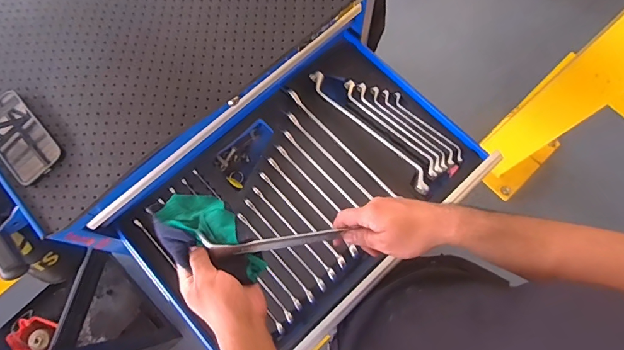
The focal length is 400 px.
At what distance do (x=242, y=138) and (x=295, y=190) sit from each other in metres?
0.155

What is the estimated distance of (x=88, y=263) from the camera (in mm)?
1405

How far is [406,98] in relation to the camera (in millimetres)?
792

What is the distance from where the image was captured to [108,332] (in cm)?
140.5

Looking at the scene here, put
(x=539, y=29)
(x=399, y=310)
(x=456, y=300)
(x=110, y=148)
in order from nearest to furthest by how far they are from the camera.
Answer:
(x=456, y=300) < (x=399, y=310) < (x=110, y=148) < (x=539, y=29)

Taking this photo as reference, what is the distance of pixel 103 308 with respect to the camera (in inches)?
55.73

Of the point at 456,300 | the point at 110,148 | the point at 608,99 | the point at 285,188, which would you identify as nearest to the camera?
the point at 456,300

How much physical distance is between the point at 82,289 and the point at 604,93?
205.9 cm

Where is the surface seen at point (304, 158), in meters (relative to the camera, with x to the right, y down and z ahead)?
(-0.015, -0.031, 0.750)

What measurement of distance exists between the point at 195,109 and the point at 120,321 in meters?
1.163

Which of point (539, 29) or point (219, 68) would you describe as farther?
point (539, 29)

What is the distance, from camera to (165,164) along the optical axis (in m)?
0.724

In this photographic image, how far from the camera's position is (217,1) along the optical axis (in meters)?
0.675

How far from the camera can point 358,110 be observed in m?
0.786

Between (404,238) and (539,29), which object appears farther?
(539,29)

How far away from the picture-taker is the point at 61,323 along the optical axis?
1.329m

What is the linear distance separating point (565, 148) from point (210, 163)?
1.447 meters

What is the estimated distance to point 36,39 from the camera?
2.119 feet

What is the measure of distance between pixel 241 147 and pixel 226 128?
47mm

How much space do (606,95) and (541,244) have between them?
1489mm

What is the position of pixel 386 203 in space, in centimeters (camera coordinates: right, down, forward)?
(9.0, 3.4, 48.2)

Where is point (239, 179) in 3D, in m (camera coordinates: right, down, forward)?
(-0.143, 0.008, 0.783)

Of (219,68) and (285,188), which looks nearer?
(219,68)
